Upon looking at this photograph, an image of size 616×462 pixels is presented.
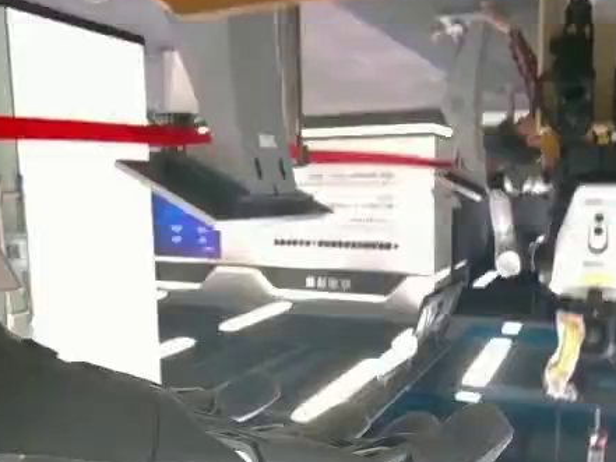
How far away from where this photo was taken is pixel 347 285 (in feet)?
25.989

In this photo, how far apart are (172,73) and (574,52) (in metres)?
2.995

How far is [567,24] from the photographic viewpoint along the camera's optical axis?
2.105 meters

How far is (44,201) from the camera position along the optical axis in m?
3.406

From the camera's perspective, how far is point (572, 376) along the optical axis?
2.030m

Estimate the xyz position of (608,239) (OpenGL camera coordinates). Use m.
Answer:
(0.985, -0.027, -1.913)

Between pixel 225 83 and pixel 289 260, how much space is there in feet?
22.300

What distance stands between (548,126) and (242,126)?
47.65 inches

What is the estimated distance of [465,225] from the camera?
773.4 cm

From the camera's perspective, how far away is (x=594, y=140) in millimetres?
1978

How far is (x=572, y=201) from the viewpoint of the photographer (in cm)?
194.7

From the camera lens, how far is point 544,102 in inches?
80.86

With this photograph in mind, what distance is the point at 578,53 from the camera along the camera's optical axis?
6.592 ft

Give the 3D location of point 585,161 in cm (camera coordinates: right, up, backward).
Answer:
(92.6, 23.2, -196.5)

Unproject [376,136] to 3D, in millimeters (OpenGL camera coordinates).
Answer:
(842, 1139, -7379)
